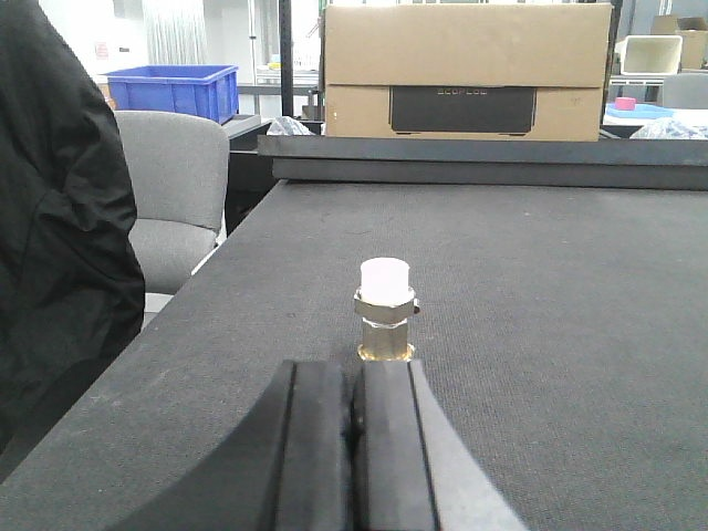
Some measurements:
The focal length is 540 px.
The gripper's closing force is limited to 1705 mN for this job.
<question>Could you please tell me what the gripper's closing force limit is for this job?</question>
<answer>The closing force limit is 1705 mN.</answer>
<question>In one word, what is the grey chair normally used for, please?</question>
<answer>Sitting</answer>
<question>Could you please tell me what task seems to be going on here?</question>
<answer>The gripper seems to be approaching a small metal fitting to pick it up from the table.</answer>
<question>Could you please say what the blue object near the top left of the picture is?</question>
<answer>It is a blue plastic bin.</answer>
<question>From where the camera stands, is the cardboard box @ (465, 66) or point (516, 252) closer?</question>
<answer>Point (516, 252).</answer>
